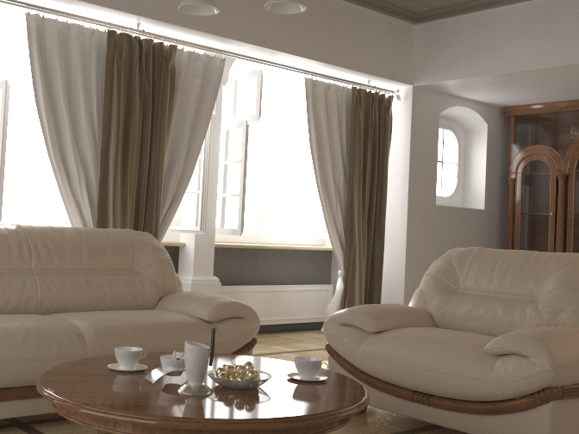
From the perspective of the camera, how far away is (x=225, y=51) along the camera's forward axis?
220 inches

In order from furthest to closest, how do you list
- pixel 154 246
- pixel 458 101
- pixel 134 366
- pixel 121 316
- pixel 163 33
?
pixel 458 101
pixel 163 33
pixel 154 246
pixel 121 316
pixel 134 366

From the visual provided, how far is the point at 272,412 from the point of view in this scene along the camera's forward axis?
7.54ft

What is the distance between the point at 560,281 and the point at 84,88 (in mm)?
3065

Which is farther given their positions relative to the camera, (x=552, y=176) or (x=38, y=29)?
(x=552, y=176)

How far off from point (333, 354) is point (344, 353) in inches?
4.1

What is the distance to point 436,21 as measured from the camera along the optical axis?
6.78 meters

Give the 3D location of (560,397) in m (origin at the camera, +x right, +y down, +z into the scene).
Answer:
(1.10, 0.74, 3.21)

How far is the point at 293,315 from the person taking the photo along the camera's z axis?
7.06 m

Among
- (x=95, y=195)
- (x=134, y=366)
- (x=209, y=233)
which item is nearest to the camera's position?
(x=134, y=366)

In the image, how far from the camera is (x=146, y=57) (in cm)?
514

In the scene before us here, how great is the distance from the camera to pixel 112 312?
12.6 ft

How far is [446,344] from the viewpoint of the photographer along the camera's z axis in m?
3.59

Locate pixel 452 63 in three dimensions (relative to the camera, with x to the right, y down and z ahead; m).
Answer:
(1.40, -1.32, 6.63)

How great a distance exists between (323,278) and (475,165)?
1.94 m

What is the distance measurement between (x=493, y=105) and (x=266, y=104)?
7.77 ft

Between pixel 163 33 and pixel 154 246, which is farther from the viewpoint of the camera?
pixel 163 33

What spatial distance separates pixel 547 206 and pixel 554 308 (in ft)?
13.1

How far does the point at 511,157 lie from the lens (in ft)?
25.6

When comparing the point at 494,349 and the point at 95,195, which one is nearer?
the point at 494,349

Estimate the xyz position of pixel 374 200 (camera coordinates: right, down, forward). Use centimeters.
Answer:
(74, -15, 676)

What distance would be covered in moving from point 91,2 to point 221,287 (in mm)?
2457

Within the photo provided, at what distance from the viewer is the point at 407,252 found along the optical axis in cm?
692
